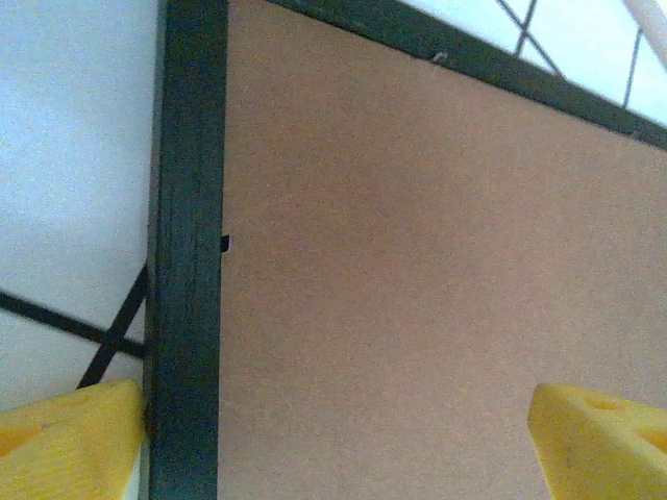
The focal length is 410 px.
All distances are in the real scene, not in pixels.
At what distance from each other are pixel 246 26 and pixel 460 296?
12.4cm

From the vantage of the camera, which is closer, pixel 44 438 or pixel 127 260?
pixel 44 438

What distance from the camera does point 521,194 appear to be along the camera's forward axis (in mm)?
192

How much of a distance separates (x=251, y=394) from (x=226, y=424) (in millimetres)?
10

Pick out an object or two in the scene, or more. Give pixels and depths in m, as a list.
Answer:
- board [417,293]: 0.154 m

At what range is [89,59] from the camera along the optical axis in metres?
0.101

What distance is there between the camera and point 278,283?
0.125 metres

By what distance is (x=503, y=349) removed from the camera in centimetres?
17.7

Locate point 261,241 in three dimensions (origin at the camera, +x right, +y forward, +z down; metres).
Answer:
(-0.021, 0.123, -0.003)

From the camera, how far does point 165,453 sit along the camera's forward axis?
0.095 m

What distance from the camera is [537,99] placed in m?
0.201

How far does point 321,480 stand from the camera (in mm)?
122

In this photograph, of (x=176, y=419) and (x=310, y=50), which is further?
(x=310, y=50)

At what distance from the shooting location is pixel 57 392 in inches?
3.69

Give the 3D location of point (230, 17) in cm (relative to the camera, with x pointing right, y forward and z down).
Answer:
(-3.0, 12.3, -7.1)

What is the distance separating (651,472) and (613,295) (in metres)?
0.205

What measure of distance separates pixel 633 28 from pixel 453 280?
0.240 m

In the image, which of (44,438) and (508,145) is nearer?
(44,438)
